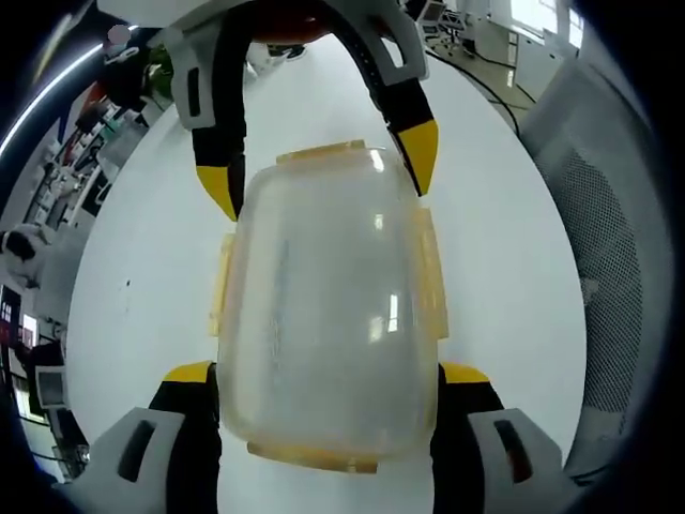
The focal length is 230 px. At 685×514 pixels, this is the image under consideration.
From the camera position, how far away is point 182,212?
28.3 cm

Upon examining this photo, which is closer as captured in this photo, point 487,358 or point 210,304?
point 487,358

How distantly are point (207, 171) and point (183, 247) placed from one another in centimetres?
19.9

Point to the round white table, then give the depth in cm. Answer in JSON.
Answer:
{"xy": [502, 267], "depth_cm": 15.0}

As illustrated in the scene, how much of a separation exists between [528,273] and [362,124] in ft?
0.825

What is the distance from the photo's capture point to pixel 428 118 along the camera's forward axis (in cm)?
8.6

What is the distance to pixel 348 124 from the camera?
0.850ft

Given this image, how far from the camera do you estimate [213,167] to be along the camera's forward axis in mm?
102

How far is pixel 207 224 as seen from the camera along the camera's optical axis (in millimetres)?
252

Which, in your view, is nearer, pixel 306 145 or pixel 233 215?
pixel 233 215

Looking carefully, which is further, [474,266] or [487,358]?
[474,266]

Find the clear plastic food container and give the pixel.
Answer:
(328, 312)

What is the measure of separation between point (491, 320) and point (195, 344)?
0.274 metres

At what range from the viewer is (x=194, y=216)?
268 millimetres

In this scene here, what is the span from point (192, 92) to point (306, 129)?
0.761 feet

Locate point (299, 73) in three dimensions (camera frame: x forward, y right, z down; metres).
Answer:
(0.402, -0.092, -0.445)

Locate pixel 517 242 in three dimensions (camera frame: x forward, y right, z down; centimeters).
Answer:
(15.3, 15.8, -1.5)

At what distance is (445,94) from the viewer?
0.828ft

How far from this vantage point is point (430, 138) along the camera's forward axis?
0.307ft

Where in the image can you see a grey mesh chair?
[611, 245]
